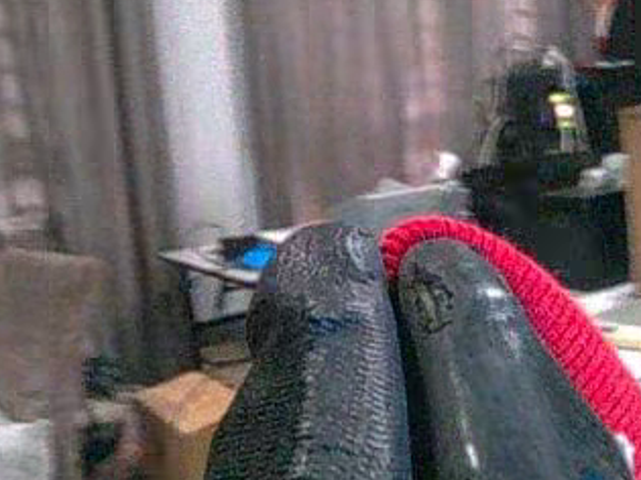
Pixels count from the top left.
1. Give the depth of the point at (521, 365) relative to the camera. No need to be exact. Don't use digits.
Seven centimetres
2. Can you tell how far the point at (393, 324) is from the camera? No need to be exact. Don't use digits.
Eight centimetres
3. Can you tell how far the point at (340, 281) is from the camera? No need to be exact. Don't use digits.
Eight centimetres
4. Depth of the point at (637, 428) from the viewer? No need to be exact. Don't use digits.
Nine centimetres
5. How far away does the point at (379, 267) sit from the point where this was shot? No need to be exact. Don't use digits.
Nine centimetres
6. I need to know: is the point at (385, 253) over 23 centimetres from the camera?
No
